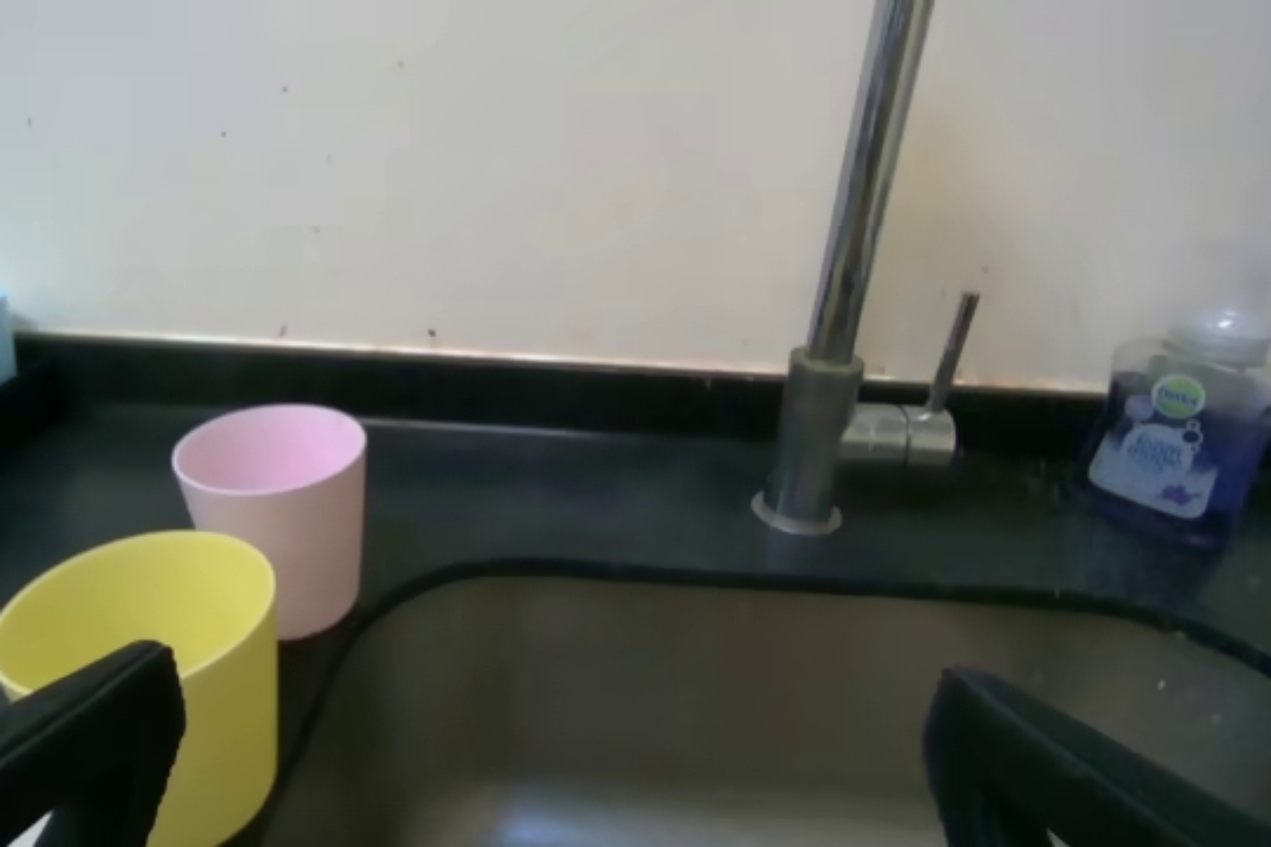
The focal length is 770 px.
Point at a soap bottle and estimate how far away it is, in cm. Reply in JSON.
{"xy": [1201, 398], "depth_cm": 38.0}
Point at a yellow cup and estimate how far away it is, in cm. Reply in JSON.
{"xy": [175, 589], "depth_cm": 25.2}
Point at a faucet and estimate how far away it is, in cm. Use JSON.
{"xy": [834, 427], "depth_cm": 37.9}
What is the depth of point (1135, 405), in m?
0.403
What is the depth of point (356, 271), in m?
0.471
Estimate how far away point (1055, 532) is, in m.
0.406
